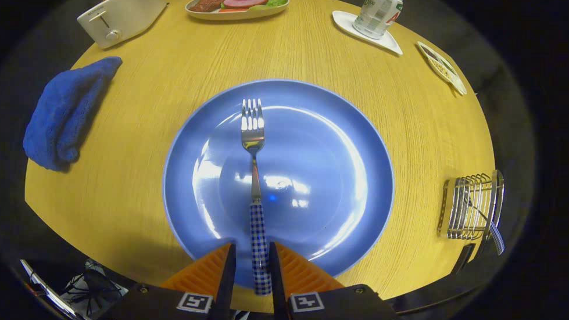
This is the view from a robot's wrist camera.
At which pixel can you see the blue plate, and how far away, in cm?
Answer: 333,187, 17.5 centimetres
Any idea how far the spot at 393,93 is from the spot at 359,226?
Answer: ~21.4 centimetres
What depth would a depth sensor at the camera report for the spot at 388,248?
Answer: Somewhere near 17.7 centimetres.
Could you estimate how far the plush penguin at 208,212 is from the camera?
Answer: I can't see the plush penguin here.
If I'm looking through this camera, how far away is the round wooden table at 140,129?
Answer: I'd estimate 16.8 centimetres.
